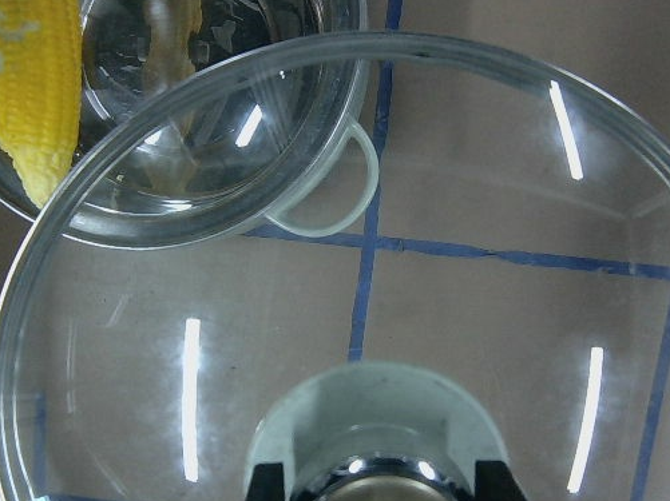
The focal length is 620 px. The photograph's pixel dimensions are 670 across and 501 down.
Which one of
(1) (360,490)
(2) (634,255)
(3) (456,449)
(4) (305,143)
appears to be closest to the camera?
(1) (360,490)

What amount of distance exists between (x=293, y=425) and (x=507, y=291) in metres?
0.336

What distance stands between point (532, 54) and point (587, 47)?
1.52 inches

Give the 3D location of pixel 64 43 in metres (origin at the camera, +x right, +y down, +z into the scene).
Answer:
(-0.147, -0.113, 0.341)

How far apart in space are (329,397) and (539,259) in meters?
0.339

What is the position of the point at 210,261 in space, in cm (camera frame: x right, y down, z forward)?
(-9.4, 0.8, 46.7)

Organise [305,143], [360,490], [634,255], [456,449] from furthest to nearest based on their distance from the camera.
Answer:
[634,255] → [305,143] → [456,449] → [360,490]

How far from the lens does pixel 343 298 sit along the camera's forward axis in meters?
0.469

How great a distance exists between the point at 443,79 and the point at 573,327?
0.209 meters

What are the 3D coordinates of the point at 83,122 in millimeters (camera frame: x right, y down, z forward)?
(-166, -85, 412)

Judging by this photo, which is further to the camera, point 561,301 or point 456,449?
point 561,301

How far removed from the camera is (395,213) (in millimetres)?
461

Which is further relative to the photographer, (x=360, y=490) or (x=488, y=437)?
(x=488, y=437)

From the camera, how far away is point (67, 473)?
0.476 metres

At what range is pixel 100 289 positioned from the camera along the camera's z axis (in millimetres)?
467

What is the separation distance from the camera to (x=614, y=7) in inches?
17.39

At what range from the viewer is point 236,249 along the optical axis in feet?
1.529

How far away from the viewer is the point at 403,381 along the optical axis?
16.6cm

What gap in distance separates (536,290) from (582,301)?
3.5cm

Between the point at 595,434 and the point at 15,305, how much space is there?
0.432 meters

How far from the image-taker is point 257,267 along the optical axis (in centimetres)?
46.7

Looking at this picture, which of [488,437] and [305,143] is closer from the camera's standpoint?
[488,437]

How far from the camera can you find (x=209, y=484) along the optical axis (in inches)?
18.65
